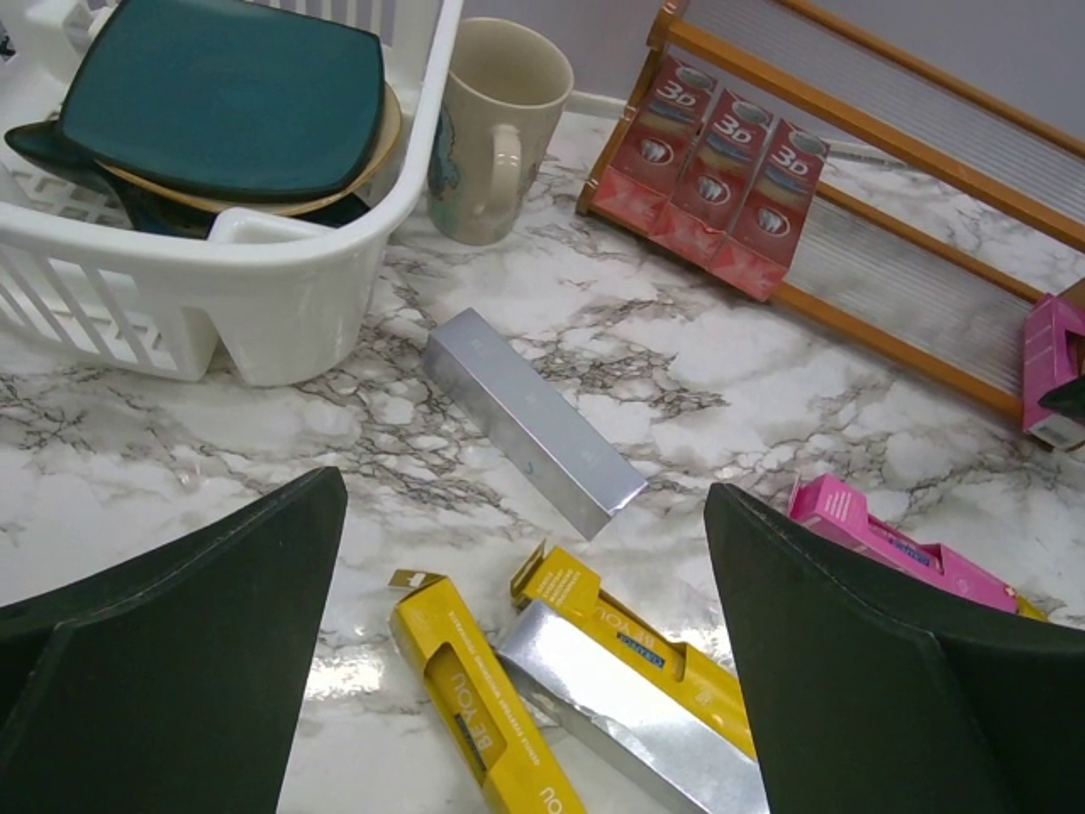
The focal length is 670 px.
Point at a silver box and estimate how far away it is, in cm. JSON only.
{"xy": [526, 416], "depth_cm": 42.2}
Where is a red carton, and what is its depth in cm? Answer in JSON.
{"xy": [755, 255], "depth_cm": 52.5}
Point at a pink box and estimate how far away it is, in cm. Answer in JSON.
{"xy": [1057, 323], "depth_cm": 60.1}
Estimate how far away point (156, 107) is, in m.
0.417
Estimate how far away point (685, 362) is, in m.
0.535
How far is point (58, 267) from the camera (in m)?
0.302
